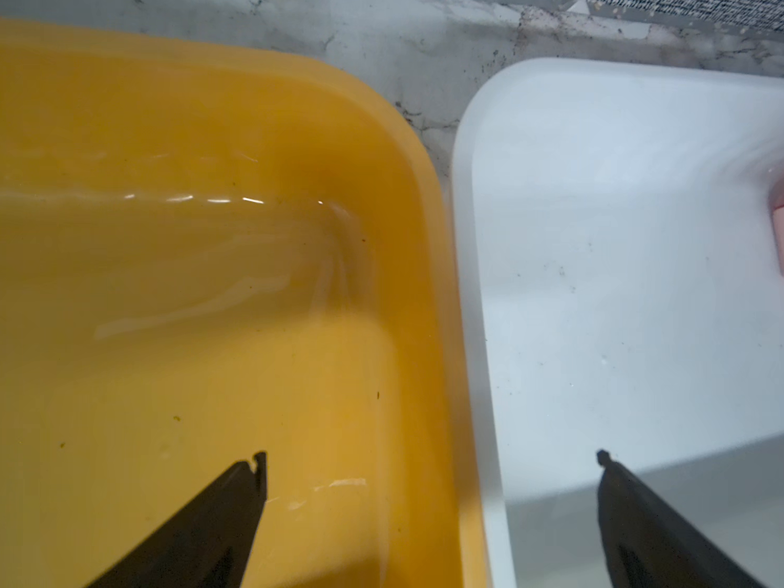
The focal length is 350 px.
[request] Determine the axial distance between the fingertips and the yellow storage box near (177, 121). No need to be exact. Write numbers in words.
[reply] seven centimetres
